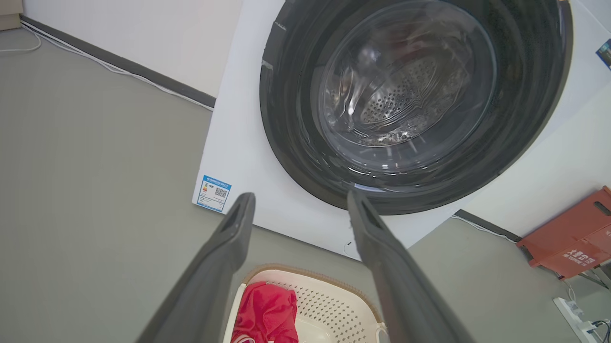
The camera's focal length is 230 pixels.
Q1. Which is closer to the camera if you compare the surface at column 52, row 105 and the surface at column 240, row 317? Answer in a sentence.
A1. The nearer one is the surface at column 240, row 317.

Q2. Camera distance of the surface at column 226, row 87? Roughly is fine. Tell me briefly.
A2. 0.40 meters or so.

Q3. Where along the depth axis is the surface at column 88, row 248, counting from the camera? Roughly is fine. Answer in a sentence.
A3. It's about 0.44 meters away.

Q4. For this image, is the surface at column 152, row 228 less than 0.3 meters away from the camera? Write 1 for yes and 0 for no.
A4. 0

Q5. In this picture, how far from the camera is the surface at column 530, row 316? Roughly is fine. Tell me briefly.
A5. Estimated at 0.86 meters.

